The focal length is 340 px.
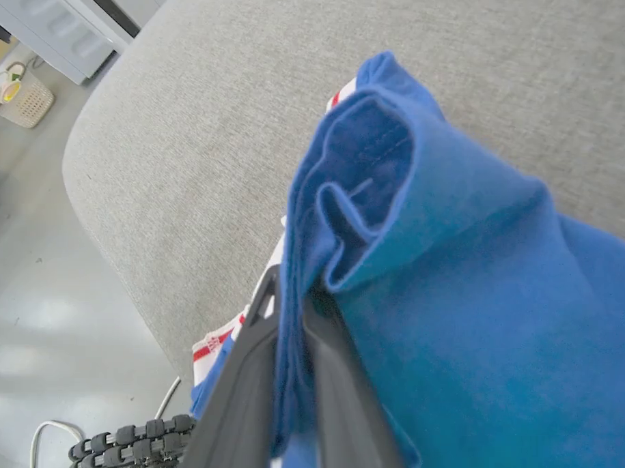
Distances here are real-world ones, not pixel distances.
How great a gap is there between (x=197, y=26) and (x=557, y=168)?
0.32 metres

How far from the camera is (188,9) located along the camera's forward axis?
336mm

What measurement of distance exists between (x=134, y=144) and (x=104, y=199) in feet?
0.18

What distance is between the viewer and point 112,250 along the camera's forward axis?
26.5 centimetres

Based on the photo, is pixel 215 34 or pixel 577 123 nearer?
pixel 577 123

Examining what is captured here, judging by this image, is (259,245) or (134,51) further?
(134,51)

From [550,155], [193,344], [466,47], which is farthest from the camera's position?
[193,344]

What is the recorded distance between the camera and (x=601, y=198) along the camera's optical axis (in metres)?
0.12

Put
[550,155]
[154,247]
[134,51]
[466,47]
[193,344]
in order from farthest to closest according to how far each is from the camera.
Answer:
[134,51], [154,247], [193,344], [466,47], [550,155]

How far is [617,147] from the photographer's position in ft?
0.41

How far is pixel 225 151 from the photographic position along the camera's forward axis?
0.720 ft

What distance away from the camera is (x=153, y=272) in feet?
0.76

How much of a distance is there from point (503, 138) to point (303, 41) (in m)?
0.15

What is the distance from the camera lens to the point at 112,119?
0.33 metres

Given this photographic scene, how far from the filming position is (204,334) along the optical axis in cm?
19.5

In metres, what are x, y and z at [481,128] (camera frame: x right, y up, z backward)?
(0.074, 0.046, -0.150)

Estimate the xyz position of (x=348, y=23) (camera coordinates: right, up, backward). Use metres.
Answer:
(0.022, 0.135, -0.214)

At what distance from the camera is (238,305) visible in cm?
18.5

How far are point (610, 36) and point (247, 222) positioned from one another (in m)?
0.19

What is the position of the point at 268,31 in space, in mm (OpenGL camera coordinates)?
(-33, 152, -247)

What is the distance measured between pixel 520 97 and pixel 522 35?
38 mm

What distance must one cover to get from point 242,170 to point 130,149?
14.5cm

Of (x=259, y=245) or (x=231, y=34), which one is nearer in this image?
(x=259, y=245)
